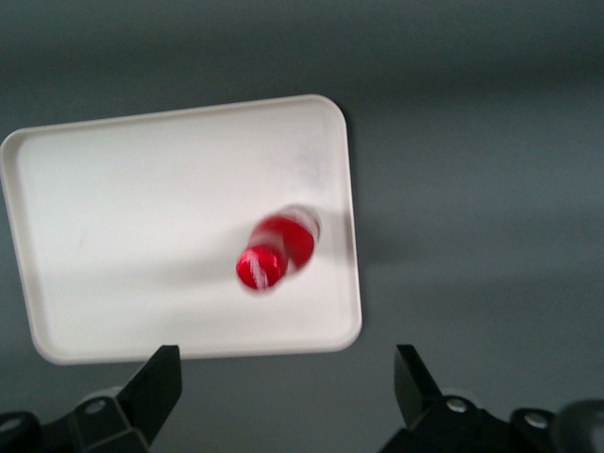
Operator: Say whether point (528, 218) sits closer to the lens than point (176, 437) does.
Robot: Yes.
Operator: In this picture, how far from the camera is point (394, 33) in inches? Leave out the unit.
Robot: 13.9
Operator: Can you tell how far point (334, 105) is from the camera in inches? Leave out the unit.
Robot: 14.2
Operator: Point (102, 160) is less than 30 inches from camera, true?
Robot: Yes.
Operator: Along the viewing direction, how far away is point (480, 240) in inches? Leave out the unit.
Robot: 14.7
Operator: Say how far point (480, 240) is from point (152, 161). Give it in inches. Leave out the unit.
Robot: 14.0
